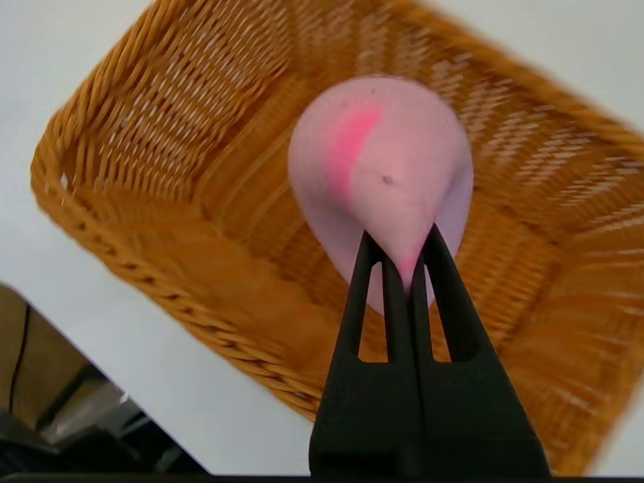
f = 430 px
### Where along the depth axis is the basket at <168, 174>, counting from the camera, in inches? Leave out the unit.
11.2

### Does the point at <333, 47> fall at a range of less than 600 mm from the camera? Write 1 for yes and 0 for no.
1

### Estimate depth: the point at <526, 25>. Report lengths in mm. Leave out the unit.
317

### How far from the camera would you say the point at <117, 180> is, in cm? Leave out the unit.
26.1

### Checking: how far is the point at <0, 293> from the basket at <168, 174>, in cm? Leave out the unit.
13.8

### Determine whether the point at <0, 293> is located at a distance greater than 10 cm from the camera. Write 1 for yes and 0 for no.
1

